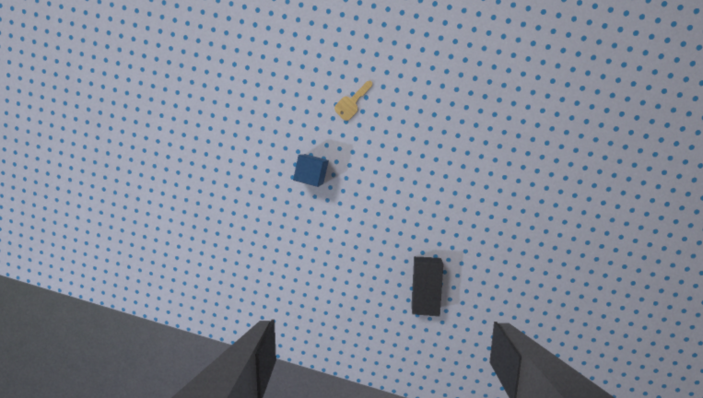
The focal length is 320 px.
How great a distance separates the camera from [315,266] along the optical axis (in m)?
0.403

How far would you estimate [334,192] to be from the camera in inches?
15.11

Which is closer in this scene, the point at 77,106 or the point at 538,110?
the point at 538,110

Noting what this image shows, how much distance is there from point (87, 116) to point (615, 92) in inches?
23.92

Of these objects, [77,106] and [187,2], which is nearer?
[187,2]

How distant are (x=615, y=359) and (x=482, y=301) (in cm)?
16.9

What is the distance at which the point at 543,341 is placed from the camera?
14.94 inches

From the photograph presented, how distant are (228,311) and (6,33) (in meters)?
0.435

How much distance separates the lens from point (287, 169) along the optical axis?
0.387 m

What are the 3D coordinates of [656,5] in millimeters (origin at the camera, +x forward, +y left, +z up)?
(307, -304, 193)

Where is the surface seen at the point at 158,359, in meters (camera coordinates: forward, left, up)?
(1.428, 0.825, -0.688)

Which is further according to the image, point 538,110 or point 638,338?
point 638,338

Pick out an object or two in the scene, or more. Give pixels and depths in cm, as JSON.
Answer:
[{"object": "block", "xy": [310, 169], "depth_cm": 35.3}, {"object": "key", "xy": [350, 103], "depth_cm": 36.1}, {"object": "box", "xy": [427, 286], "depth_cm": 36.6}]

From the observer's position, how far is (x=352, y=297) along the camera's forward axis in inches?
15.87

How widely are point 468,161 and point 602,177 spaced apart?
143 millimetres

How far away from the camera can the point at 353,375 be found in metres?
0.421

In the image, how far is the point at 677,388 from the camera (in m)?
0.367

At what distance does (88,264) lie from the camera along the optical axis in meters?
0.447
